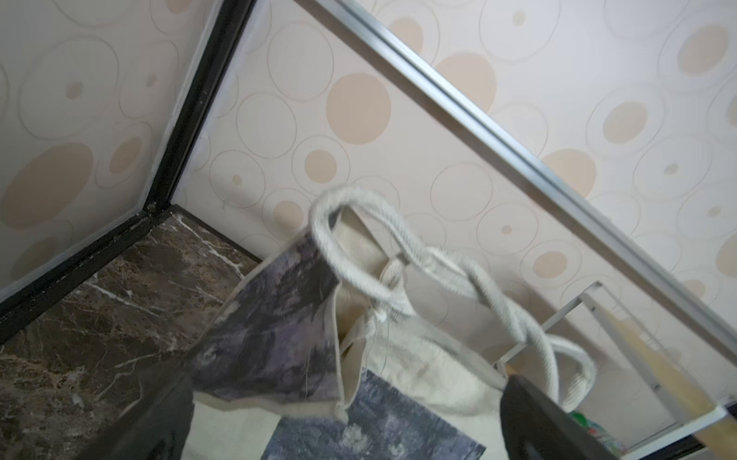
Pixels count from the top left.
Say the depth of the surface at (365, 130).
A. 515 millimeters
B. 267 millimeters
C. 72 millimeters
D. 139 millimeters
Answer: A
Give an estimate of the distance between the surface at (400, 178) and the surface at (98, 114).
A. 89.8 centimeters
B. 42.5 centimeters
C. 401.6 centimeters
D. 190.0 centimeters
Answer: B
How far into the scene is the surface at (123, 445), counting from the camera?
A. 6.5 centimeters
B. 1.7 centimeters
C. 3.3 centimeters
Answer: A
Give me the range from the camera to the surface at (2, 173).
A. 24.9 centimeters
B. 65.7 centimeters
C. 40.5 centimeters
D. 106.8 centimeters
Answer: A
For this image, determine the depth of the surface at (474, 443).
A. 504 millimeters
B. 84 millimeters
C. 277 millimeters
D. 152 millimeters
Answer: C
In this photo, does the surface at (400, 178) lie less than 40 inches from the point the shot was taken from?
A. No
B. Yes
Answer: B
